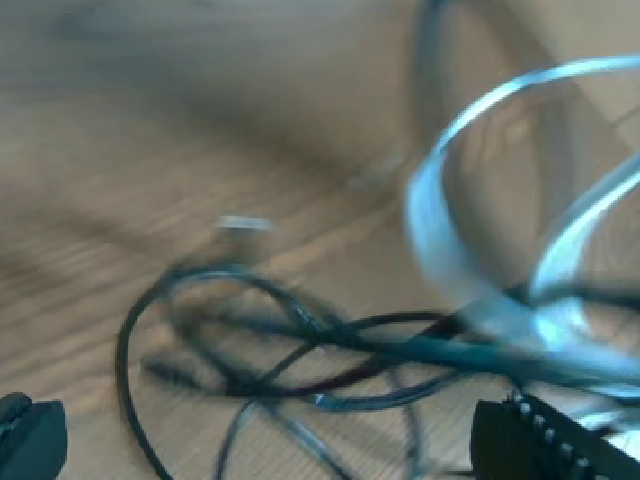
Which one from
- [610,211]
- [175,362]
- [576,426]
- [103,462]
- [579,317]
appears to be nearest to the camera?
[576,426]

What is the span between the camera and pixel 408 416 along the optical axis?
1.346 ft

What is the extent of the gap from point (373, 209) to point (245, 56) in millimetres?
174

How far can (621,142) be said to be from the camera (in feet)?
2.83

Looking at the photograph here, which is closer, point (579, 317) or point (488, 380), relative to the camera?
point (488, 380)

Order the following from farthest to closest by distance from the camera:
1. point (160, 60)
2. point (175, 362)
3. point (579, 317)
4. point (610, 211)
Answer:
point (610, 211) > point (579, 317) > point (160, 60) > point (175, 362)

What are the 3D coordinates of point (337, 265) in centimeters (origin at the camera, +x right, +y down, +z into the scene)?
(1.2, 1.9, 44.3)

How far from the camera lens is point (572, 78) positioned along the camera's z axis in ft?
2.83

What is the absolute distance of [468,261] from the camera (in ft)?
1.75

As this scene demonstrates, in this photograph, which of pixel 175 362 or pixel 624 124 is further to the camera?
pixel 624 124

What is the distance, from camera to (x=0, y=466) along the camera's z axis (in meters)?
0.08

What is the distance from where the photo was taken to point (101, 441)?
293 mm

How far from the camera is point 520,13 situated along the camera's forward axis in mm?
872

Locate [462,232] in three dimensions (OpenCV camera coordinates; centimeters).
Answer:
(12.9, -0.7, 54.8)

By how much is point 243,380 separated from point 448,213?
11.00 inches

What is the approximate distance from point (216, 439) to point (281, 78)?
31.9 cm

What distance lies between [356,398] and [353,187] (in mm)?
180

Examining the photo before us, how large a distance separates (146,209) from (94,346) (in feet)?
0.33

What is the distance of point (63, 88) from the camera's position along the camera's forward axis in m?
0.38

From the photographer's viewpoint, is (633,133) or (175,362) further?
(633,133)

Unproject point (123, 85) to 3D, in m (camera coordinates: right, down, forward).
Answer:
(-0.144, -0.113, 0.413)

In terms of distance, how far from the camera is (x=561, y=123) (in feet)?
2.57

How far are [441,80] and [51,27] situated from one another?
1.403 ft
